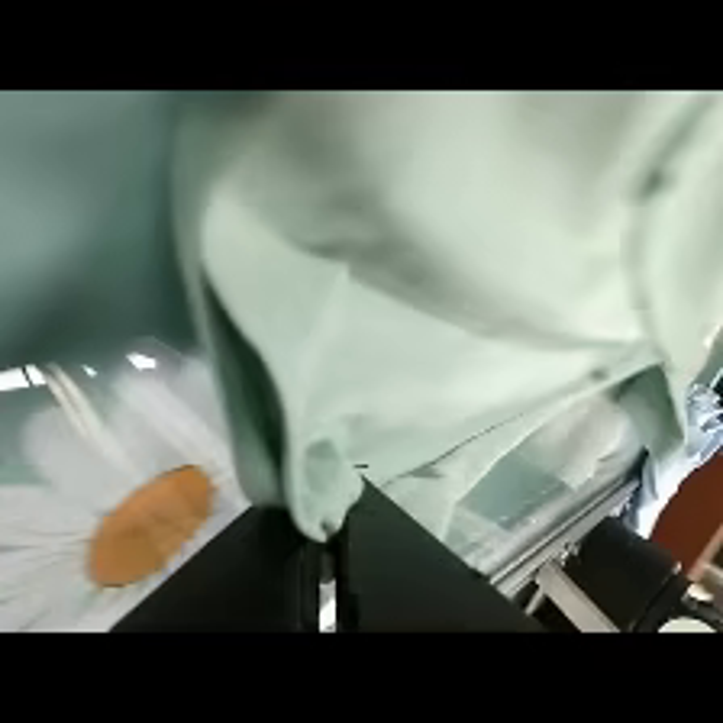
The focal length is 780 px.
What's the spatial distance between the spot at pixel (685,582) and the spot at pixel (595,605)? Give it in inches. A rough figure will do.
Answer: About 3 inches
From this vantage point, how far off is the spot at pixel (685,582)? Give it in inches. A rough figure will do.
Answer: About 25 inches
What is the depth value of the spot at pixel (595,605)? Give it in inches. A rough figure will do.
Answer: About 25 inches
